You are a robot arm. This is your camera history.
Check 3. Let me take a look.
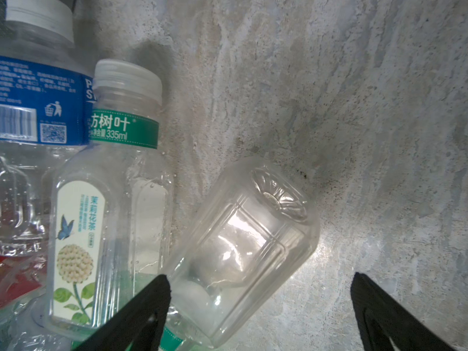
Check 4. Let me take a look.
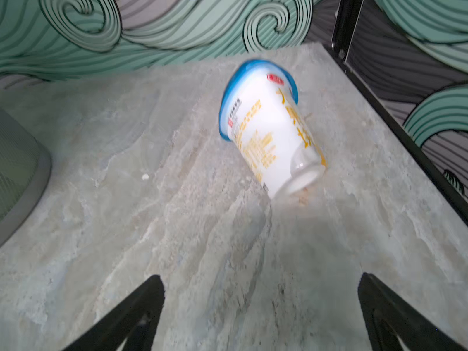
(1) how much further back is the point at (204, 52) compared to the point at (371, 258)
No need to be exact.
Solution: Roughly 26 centimeters farther from the camera.
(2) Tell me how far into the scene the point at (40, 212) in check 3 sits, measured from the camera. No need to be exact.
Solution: 15 centimeters or so.
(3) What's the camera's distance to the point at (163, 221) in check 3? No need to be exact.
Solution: The depth is 18 centimeters.
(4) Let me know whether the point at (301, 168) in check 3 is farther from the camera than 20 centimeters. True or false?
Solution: False.
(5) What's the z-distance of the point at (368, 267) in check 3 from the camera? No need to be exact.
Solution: Estimated at 13 centimeters.
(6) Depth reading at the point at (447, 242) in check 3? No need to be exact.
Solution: Approximately 11 centimeters.
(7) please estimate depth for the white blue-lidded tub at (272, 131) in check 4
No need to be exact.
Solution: Depth: 17 centimeters.
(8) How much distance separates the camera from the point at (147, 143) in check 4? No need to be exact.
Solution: 28 centimeters, roughly.
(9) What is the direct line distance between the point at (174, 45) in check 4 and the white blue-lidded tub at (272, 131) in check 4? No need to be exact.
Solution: Somewhere around 35 centimeters.
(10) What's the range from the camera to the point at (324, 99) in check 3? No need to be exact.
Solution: Estimated at 13 centimeters.
